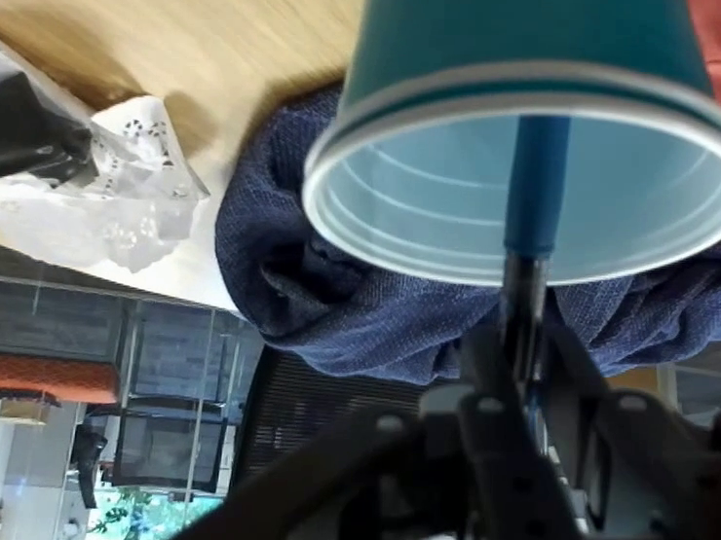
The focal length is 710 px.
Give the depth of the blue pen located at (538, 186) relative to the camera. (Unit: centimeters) approximately 14.6 cm
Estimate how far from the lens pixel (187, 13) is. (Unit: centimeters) approximately 28.2 cm
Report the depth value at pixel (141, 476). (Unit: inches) approximately 144.7 in
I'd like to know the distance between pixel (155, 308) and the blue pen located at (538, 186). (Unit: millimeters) approximately 3631 mm
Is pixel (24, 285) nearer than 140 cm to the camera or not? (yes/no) no
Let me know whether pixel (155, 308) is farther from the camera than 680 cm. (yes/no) no
